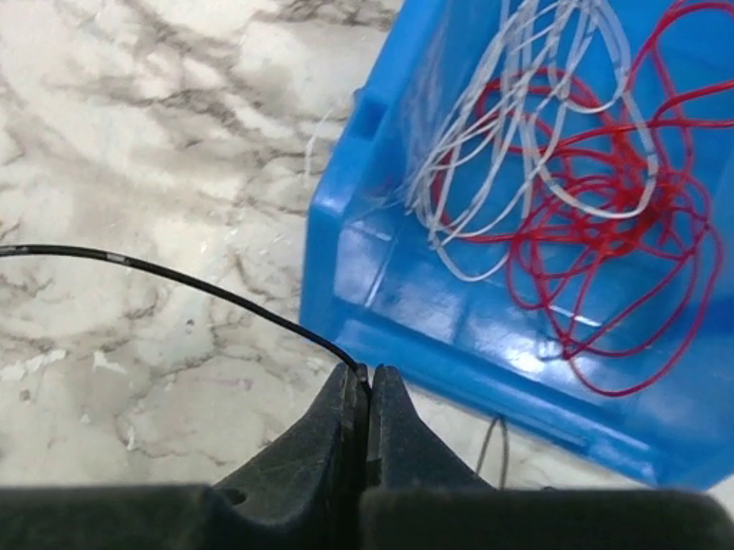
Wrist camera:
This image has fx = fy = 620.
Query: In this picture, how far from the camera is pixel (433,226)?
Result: 11.0 inches
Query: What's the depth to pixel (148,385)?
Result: 11.4 inches
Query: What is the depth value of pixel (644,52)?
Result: 11.0 inches
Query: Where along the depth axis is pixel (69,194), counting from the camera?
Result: 12.0 inches
